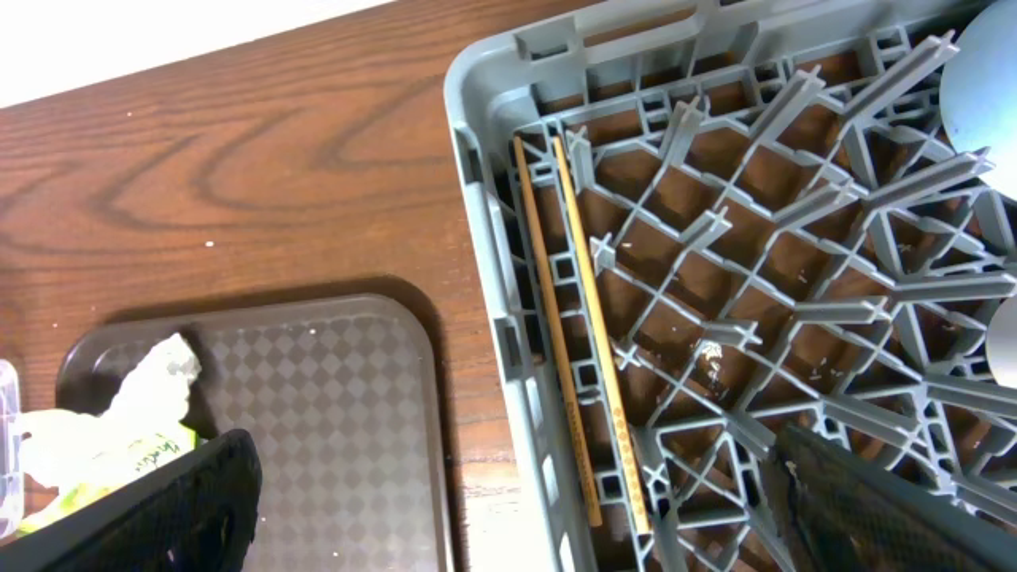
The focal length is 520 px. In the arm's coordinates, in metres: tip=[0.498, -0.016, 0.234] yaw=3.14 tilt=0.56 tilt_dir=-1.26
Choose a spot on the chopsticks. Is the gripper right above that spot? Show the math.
Chopsticks: pixel (555, 324)
Where the gripper would land: (575, 381)
Offset right in the image ~ -0.011 m
Offset up in the image ~ 0.034 m
Image right, in the arm's axes = (cos(yaw), sin(yaw)) = (cos(3.14), sin(3.14)) = (-1.000, 0.002)
Image up, in the arm's axes = (-sin(yaw), cos(yaw)) = (-0.002, -1.000)
Move = offset right * image right + offset up * image up = -0.011 * (-1.000, 0.002) + 0.034 * (-0.002, -1.000) = (0.011, -0.034) m
New position = tip + move = (0.498, -0.016) + (0.011, -0.034) = (0.509, -0.050) m
Distance to move = sqrt(0.011**2 + (-0.034)**2) = 0.036 m
Lined up (within 0.02 m)? 0.036 >= 0.02, so no
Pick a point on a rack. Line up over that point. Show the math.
Rack: pixel (494, 96)
Where the gripper would land: (575, 381)
Offset right in the image ~ -0.039 m
Offset up in the image ~ 0.159 m
Image right, in the arm's axes = (cos(yaw), sin(yaw)) = (cos(3.14), sin(3.14)) = (-1.000, 0.002)
Image up, in the arm's axes = (-sin(yaw), cos(yaw)) = (-0.002, -1.000)
Move = offset right * image right + offset up * image up = -0.039 * (-1.000, 0.002) + 0.159 * (-0.002, -1.000) = (0.039, -0.159) m
New position = tip + move = (0.498, -0.016) + (0.039, -0.159) = (0.537, -0.175) m
Distance to move = sqrt(0.039**2 + (-0.159)**2) = 0.164 m
Lined up before moving (within 0.02 m)? 0.164 >= 0.02, so no
